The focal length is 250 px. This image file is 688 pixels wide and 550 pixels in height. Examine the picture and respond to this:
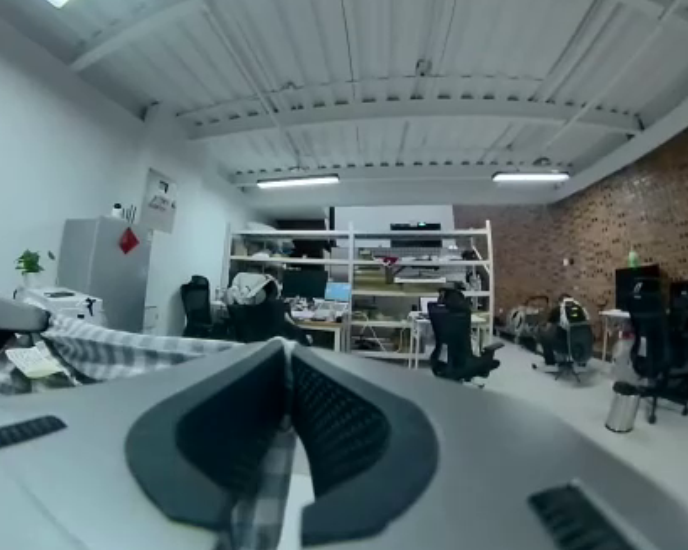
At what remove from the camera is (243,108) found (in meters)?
2.057

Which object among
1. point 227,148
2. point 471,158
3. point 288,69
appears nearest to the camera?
point 288,69

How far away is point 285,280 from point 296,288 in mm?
191

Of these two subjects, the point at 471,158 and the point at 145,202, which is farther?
the point at 471,158

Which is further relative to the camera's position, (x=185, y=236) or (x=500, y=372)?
(x=500, y=372)

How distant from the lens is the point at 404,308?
12.654 ft

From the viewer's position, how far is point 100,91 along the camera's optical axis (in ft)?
3.768

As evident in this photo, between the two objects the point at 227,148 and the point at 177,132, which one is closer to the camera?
the point at 177,132

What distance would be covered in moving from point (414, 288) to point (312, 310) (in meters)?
1.374

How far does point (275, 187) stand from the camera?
163.37 inches

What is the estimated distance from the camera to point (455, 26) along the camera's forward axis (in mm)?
1196

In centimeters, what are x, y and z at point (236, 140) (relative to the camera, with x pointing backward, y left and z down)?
(-268.1, 133.1, -169.3)

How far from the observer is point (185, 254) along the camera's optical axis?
8.194ft

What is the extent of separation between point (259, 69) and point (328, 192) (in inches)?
102.33

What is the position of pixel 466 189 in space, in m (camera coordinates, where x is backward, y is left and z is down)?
(-3.904, -2.054, -1.317)

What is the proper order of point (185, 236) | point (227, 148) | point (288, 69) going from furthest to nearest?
point (227, 148) → point (185, 236) → point (288, 69)

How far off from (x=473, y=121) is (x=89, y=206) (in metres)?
3.886

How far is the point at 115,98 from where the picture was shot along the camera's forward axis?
4.338 ft

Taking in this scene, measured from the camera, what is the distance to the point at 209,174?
2.988 m

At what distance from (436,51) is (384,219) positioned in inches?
168.74

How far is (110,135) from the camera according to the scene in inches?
54.85

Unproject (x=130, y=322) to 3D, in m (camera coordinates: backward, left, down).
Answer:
(-1.466, 1.530, 0.425)

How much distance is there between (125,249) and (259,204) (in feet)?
10.088
